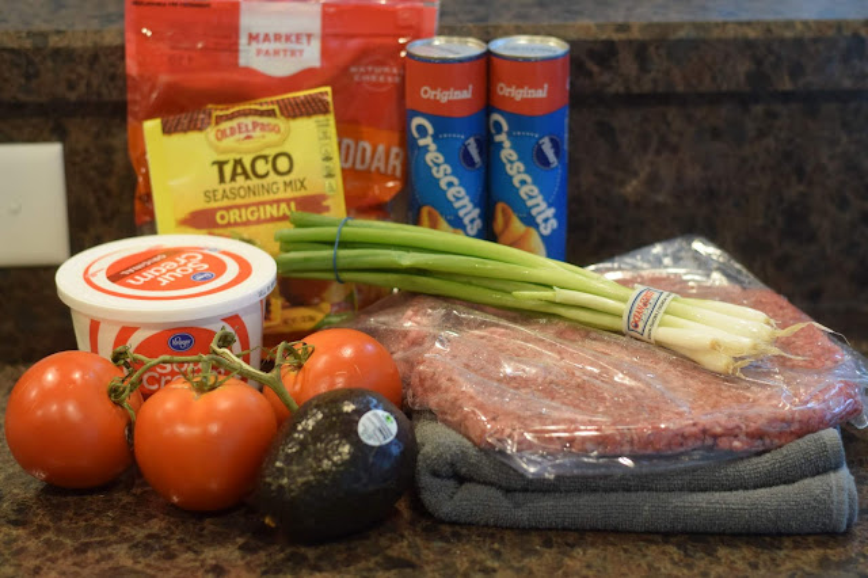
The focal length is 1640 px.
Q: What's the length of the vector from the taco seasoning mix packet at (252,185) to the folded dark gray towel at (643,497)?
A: ~13.1 in
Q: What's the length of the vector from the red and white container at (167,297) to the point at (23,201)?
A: ~8.1 in
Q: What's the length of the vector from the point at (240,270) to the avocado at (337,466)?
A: ~7.0 in
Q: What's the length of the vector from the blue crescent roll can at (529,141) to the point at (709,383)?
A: ~7.8 in
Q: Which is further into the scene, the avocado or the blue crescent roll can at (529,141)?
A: the blue crescent roll can
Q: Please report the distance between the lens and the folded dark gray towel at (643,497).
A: ~32.8 in
